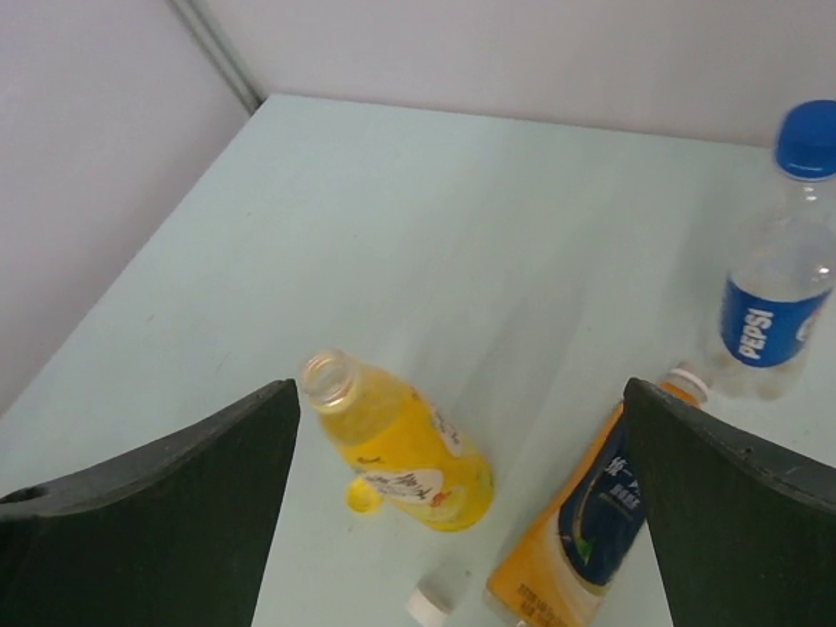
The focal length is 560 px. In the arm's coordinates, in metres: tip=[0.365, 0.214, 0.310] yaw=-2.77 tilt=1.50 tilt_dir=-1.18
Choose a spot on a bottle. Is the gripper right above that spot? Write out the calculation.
Bottle: at (386, 432)
Going straight down, the gripper lands at: (578, 573)
Offset right in the picture ≈ -0.076 m
Offset up in the picture ≈ 0.050 m
Picture right, in the arm's axes = (cos(yaw), sin(yaw)) = (cos(-2.77), sin(-2.77)) = (-0.932, -0.363)
Picture up, in the arm's axes = (-sin(yaw), cos(yaw)) = (0.363, -0.932)
Move = offset right × picture right + offset up × picture up = -0.076 × (-0.932, -0.363) + 0.050 × (0.363, -0.932) = (0.089, -0.019) m
Target = tip + move = (0.365, 0.214) + (0.089, -0.019) = (0.454, 0.195) m
Length of the move = √(0.089² + (-0.019)²) = 0.091 m
Lined up (within 0.02 m)? 0.091 ≥ 0.02, so no
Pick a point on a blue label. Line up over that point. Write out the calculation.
Blue label: at (763, 332)
Going straight down, the gripper lands at: (578, 573)
Offset right in the picture ≈ 0.127 m
Offset up in the picture ≈ 0.111 m
Picture right, in the arm's axes = (cos(yaw), sin(yaw)) = (cos(-2.77), sin(-2.77)) = (-0.932, -0.363)
Picture up, in the arm's axes = (-sin(yaw), cos(yaw)) = (0.363, -0.932)
Move = offset right × picture right + offset up × picture up = 0.127 × (-0.932, -0.363) + 0.111 × (0.363, -0.932) = (-0.078, -0.150) m
Target = tip + move = (0.365, 0.214) + (-0.078, -0.150) = (0.287, 0.064) m
Length of the move = √((-0.078)² + (-0.150)²) = 0.169 m
Lined up already (within 0.02 m)? 0.169 ≥ 0.02, so no
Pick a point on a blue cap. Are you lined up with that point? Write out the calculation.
Blue cap: at (818, 139)
Going straight down, the gripper lands at: (578, 573)
Offset right in the picture ≈ 0.139 m
Offset up in the picture ≈ 0.125 m
Picture right, in the arm's axes = (cos(yaw), sin(yaw)) = (cos(-2.77), sin(-2.77)) = (-0.932, -0.363)
Picture up, in the arm's axes = (-sin(yaw), cos(yaw)) = (0.363, -0.932)
Move = offset right × picture right + offset up × picture up = 0.139 × (-0.932, -0.363) + 0.125 × (0.363, -0.932) = (-0.084, -0.167) m
Target = tip + move = (0.365, 0.214) + (-0.084, -0.167) = (0.281, 0.047) m
Length of the move = √((-0.084)² + (-0.167)²) = 0.187 m
Lined up (within 0.02 m)? 0.187 ≥ 0.02, so no
